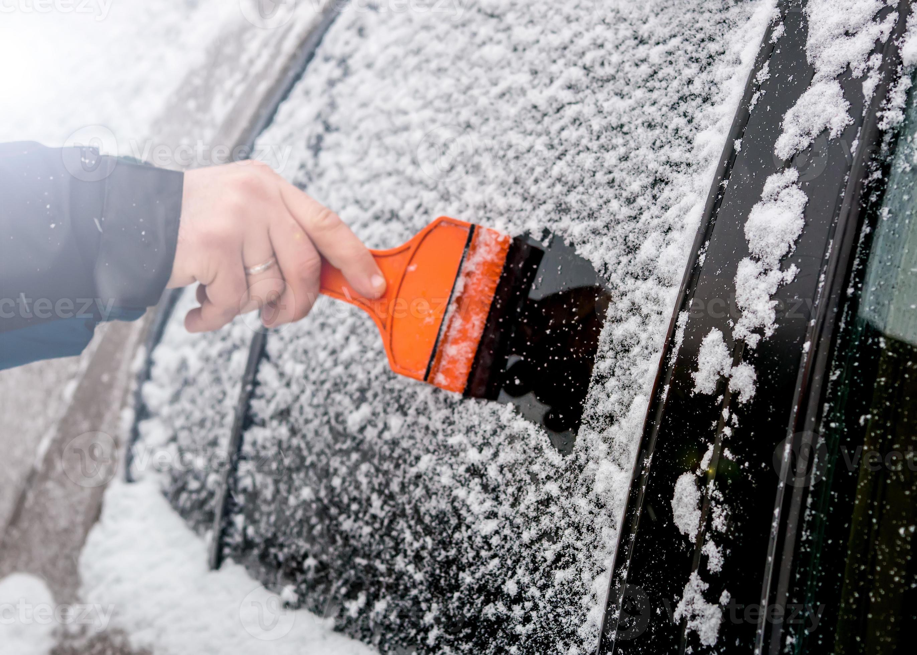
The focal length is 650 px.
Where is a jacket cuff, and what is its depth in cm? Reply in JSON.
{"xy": [136, 232], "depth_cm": 44.6}
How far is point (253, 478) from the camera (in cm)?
51.3
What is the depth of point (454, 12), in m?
0.490
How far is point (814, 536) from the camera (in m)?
0.281
